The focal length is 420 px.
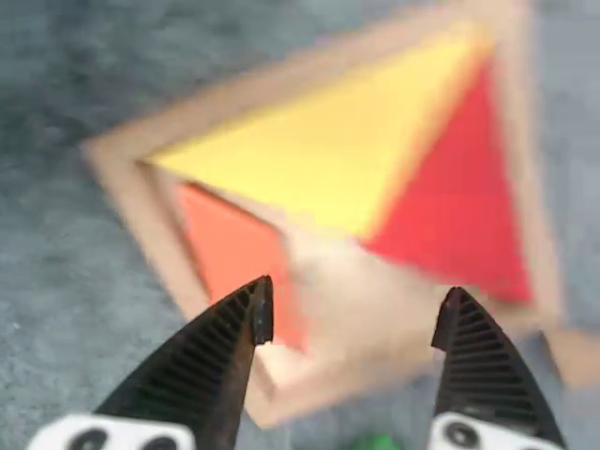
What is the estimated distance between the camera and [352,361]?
16.6 cm

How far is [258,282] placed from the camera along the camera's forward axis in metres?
0.119

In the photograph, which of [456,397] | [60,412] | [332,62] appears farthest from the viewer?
[60,412]

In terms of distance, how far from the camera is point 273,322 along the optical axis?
0.388ft

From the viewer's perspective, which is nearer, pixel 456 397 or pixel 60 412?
pixel 456 397

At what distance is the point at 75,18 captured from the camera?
0.382 ft

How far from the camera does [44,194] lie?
13.4cm

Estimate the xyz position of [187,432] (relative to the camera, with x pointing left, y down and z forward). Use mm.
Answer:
(18, 36, 73)

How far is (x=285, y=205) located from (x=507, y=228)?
0.078 meters

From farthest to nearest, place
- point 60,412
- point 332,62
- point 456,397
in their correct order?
point 60,412
point 332,62
point 456,397

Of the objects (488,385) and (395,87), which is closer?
(488,385)

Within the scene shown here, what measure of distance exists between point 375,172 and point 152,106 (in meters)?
0.071

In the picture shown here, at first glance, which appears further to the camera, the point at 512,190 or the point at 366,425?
the point at 366,425

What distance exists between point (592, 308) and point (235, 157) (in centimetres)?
15.3

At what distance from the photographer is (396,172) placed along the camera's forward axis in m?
0.136

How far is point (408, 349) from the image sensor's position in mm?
165

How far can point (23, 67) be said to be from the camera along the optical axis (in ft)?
0.393

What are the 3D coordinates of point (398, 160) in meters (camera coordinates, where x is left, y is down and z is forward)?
(-0.033, -0.019, 0.134)

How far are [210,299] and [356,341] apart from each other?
2.30 inches

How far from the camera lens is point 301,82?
12.3 cm

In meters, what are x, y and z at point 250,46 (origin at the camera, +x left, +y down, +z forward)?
(0.013, -0.050, 0.123)

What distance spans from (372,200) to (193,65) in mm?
68

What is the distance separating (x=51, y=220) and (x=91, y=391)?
0.070 m
